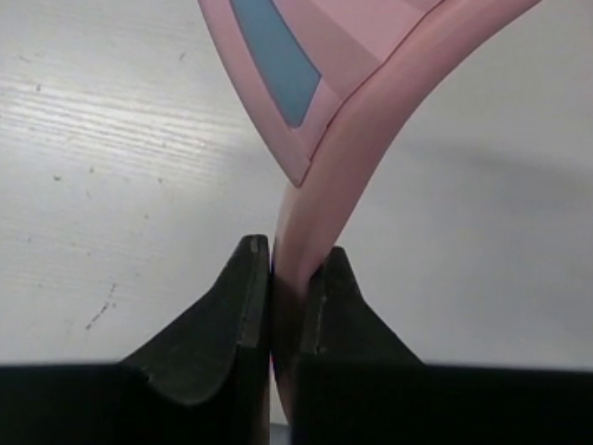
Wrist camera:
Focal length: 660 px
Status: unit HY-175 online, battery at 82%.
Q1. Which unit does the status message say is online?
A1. The unit reported online is HY-175.

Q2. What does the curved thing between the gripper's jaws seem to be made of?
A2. Smooth plastic, by the look of it.

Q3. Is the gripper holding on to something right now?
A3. Yes, it is.

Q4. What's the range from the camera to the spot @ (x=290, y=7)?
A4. 0.106 m

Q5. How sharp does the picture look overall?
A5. Somewhat soft and slightly blurry.

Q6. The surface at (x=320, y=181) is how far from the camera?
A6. 0.119 m

